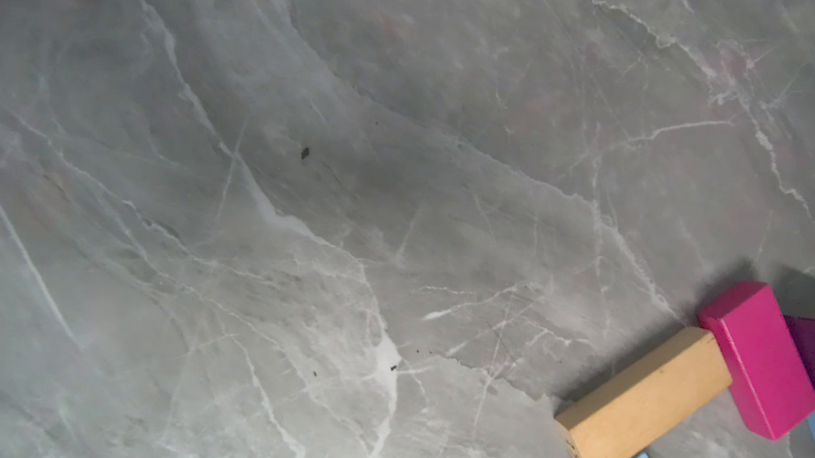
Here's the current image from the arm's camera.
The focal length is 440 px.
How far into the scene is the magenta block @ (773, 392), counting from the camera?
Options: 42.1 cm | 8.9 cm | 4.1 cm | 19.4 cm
19.4 cm

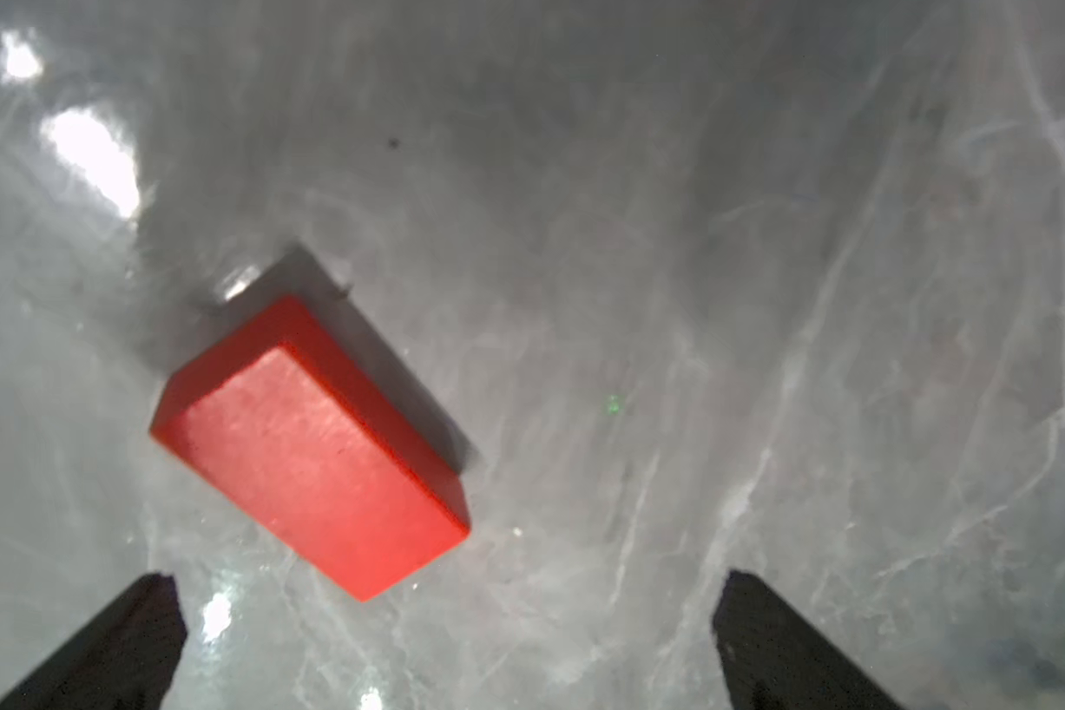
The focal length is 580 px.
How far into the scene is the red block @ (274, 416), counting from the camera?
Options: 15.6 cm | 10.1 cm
10.1 cm

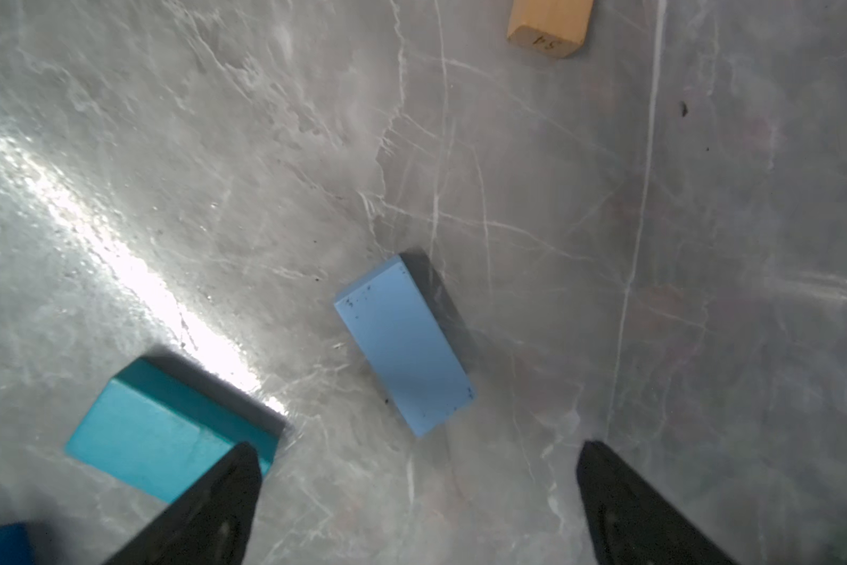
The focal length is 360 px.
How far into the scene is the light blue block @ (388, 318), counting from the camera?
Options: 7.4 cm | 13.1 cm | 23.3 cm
13.1 cm

